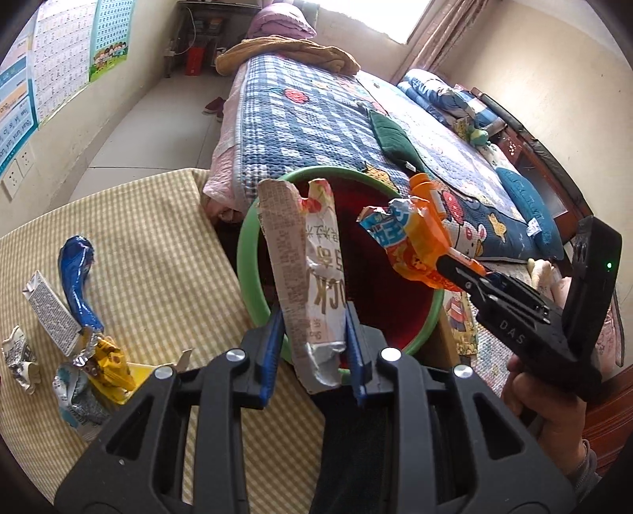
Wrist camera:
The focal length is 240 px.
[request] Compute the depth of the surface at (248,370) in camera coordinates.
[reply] ~7 cm
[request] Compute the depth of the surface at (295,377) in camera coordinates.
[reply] ~25 cm
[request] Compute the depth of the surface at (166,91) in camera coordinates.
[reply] ~127 cm
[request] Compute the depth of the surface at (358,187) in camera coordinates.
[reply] ~31 cm
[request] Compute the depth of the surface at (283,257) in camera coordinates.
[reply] ~12 cm
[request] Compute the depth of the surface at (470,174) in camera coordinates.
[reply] ~95 cm
